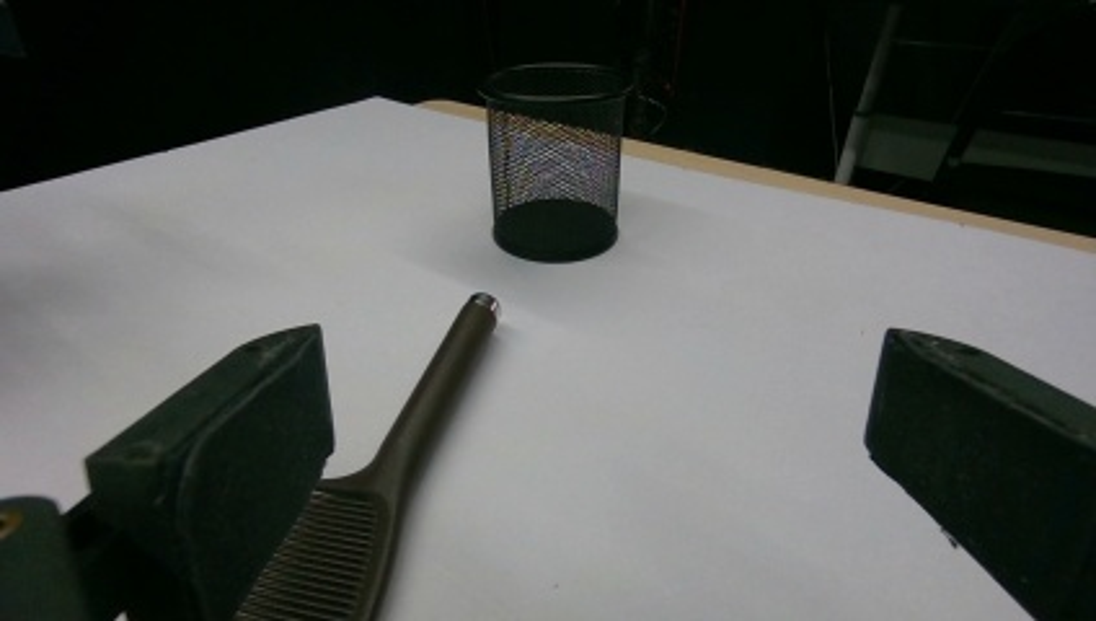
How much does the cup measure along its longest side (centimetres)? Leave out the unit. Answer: 12.4
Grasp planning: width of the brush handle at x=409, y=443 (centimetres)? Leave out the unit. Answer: 1.7
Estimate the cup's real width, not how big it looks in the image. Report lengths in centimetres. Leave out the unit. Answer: 7.6
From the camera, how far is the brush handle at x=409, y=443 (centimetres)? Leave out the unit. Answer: 20.9
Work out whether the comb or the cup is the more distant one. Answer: cup
